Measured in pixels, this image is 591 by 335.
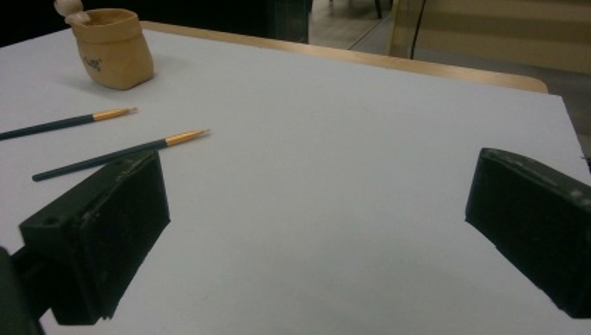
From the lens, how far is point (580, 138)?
1387 millimetres

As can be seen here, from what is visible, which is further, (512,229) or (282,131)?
(282,131)

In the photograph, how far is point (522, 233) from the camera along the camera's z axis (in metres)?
0.074

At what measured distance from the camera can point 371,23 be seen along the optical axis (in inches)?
117.60

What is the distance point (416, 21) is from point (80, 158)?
1.506 metres

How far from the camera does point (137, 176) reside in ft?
0.240

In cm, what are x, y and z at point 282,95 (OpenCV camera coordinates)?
(-1.5, -8.4, 35.7)

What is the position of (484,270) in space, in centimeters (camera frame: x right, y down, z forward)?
(11.2, 6.1, 17.8)

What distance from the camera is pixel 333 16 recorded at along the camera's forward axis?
3.206 m

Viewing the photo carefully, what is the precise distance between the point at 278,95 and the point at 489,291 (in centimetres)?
27.6

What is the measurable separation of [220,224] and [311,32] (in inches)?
113.73

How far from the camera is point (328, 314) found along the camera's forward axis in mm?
163

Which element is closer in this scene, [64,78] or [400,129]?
[400,129]

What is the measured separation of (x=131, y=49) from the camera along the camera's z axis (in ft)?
1.171

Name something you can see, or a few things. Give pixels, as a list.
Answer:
- chopsticks [119,154]

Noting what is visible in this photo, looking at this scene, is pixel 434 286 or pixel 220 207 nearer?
pixel 434 286

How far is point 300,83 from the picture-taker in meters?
0.382

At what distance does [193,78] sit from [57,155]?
18.2 cm
